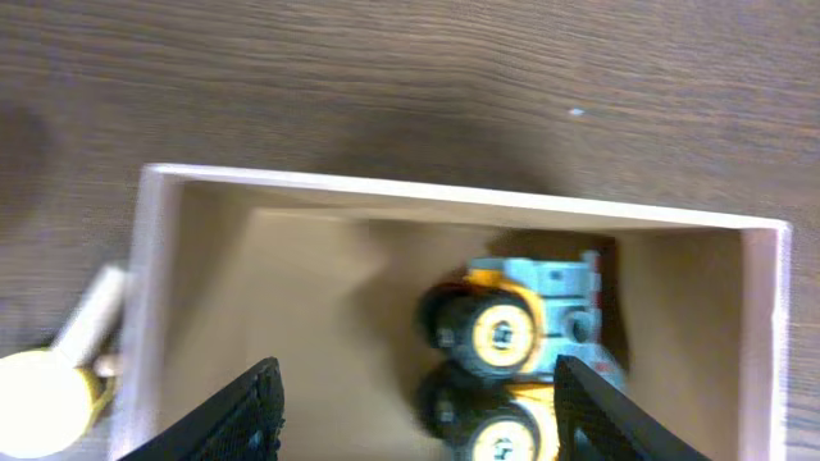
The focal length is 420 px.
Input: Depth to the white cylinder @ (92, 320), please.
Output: About 197 millimetres
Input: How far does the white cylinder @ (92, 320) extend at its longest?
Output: About 51 millimetres
